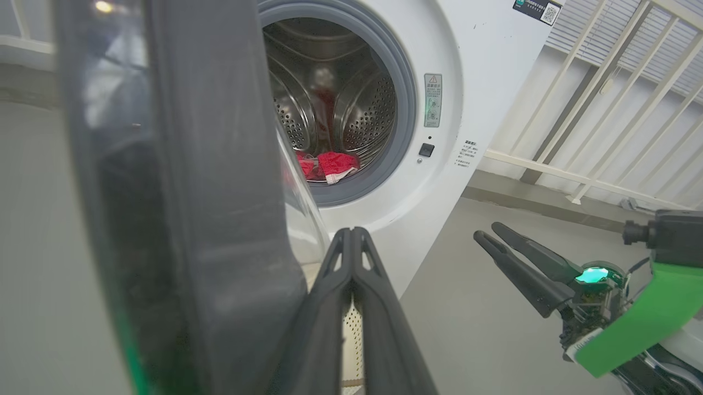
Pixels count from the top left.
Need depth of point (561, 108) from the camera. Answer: about 146.1 cm
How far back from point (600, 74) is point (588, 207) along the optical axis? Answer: about 34.8 cm
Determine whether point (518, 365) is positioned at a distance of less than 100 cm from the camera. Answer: yes
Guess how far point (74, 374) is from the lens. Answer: about 46.0 cm
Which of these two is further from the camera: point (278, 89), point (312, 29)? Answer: point (278, 89)
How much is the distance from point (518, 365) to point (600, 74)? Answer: about 151.0 cm
